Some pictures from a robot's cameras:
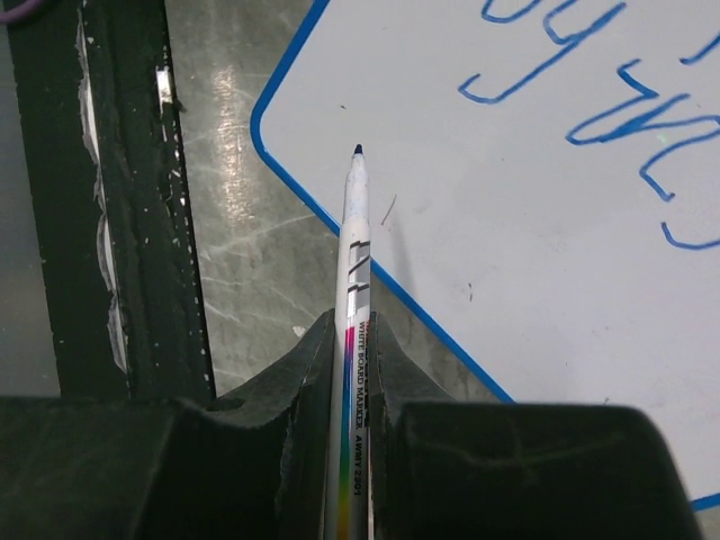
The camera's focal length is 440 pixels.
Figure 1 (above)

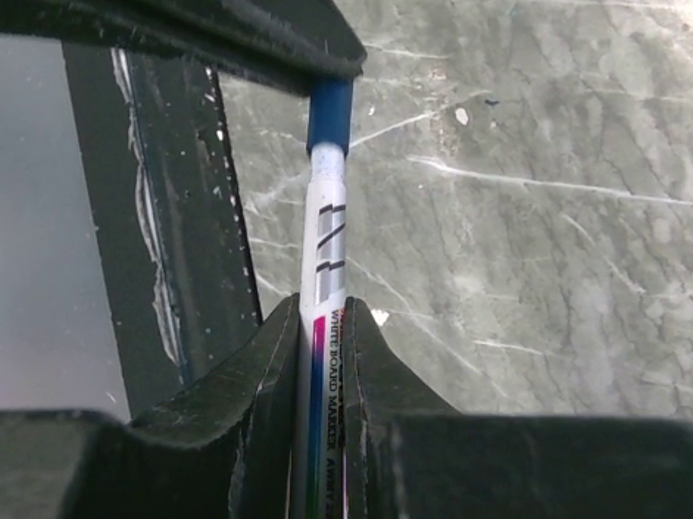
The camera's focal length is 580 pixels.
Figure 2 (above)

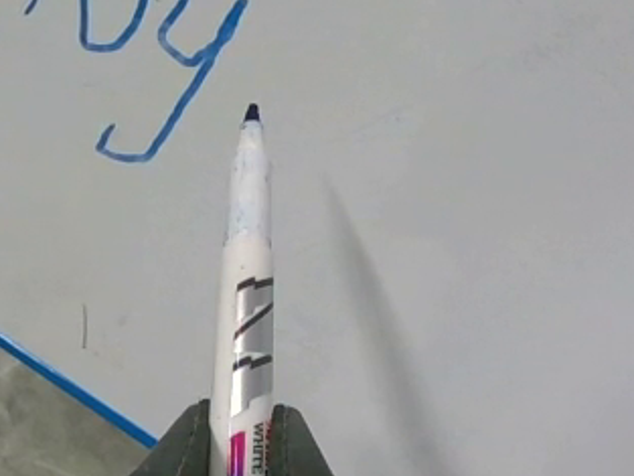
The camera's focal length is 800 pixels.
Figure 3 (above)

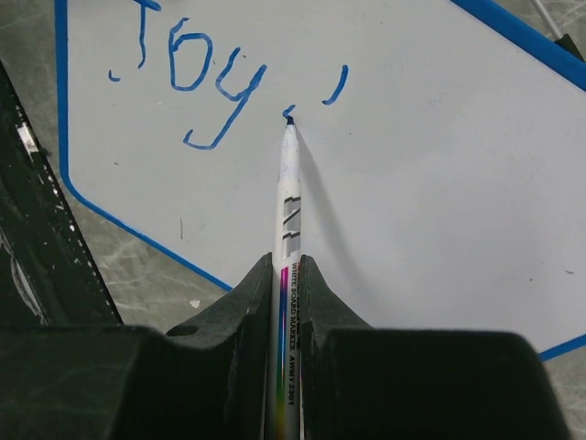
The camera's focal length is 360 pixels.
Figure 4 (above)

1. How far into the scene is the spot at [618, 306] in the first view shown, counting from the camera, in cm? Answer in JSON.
{"answer_cm": 19.5}
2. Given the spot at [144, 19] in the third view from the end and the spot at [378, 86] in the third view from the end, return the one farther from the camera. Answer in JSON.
{"answer": "spot at [378, 86] in the third view from the end"}
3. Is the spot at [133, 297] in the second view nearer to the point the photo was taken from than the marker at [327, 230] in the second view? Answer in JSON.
{"answer": false}
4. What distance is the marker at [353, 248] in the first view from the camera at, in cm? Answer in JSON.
{"answer_cm": 13.5}
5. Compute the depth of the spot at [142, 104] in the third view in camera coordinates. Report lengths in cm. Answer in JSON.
{"answer_cm": 21.5}
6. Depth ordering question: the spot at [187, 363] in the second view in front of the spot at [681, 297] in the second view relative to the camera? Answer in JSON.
{"answer": false}
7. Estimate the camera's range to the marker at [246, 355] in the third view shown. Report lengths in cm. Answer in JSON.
{"answer_cm": 12.8}
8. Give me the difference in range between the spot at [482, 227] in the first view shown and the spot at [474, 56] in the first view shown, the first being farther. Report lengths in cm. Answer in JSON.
{"answer_cm": 3.1}
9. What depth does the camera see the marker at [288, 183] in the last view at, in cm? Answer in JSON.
{"answer_cm": 13.8}
